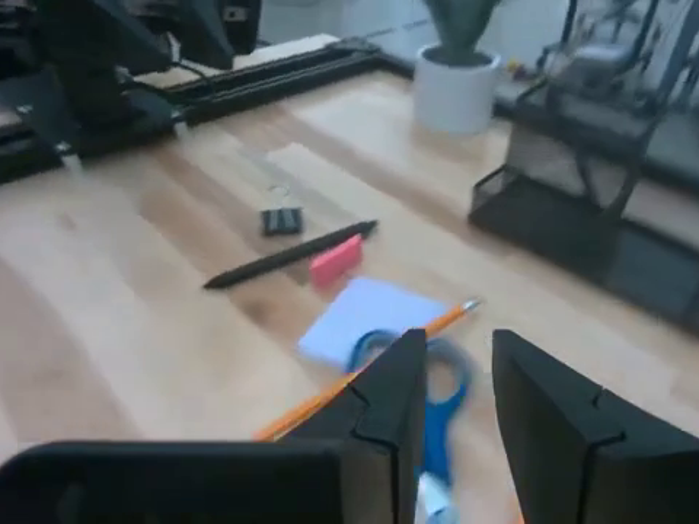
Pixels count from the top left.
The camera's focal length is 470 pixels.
Relative to the camera, the blue-handled scissors @ (457,355) sits at a depth of 11.8 inches.
Looking through the wrist camera, the vertical separation between the gripper's forward line and the blue-handled scissors @ (457,355) is 4.1 inches down.
The black pen @ (315,246) lies roughly 11.2 inches from the fingertips.
